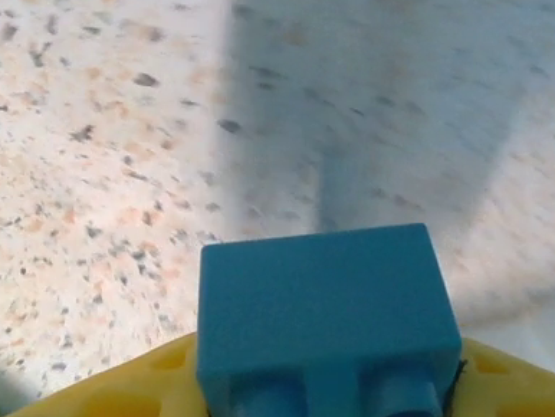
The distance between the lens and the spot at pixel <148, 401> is 0.072 m.
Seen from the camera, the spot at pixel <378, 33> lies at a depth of 0.105 m.
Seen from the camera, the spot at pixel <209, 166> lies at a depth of 0.115 m.
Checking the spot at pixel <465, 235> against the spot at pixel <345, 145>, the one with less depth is the spot at pixel <345, 145>.
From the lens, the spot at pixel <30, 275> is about 0.122 m away.
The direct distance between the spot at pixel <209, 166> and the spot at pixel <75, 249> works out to 0.033 m.
